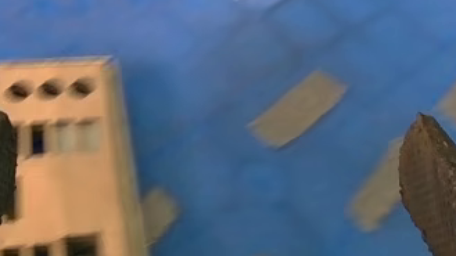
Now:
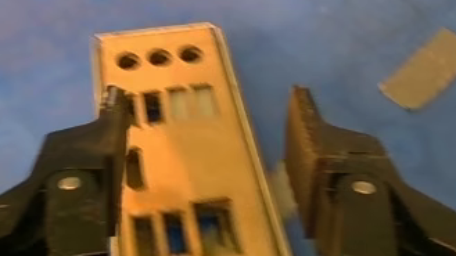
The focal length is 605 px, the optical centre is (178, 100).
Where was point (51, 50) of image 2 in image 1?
out of view
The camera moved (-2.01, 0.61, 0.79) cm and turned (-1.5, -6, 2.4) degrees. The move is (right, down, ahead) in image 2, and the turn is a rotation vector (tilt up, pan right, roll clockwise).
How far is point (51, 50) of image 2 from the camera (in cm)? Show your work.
Match in image 1: out of view, so can't triangulate
Depth ≈ 22.5 cm
